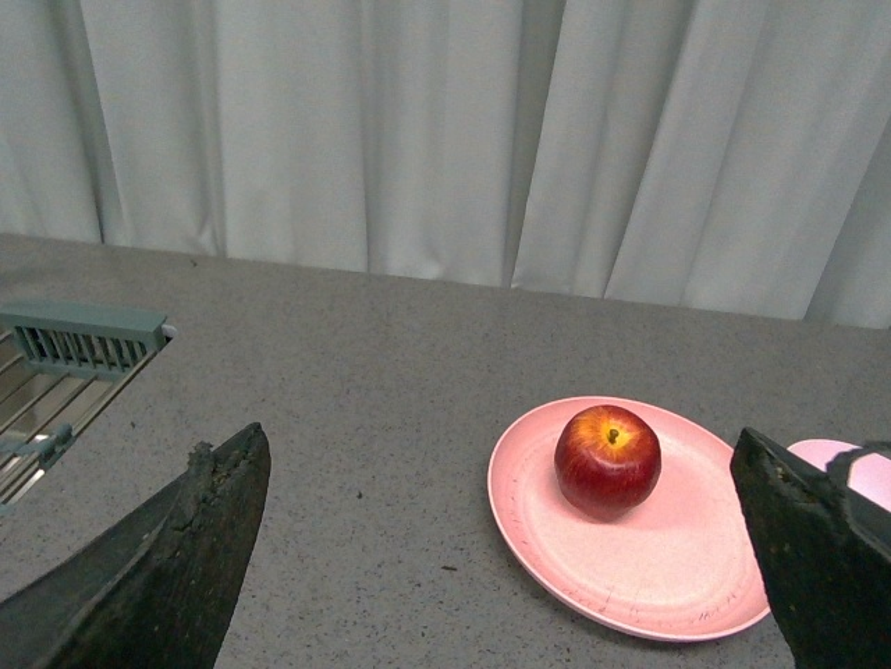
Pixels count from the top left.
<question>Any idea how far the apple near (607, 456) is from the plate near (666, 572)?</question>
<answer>~3.7 in.</answer>
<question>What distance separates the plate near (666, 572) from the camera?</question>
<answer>~15.8 in.</answer>
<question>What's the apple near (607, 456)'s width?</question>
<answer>~3.0 in.</answer>
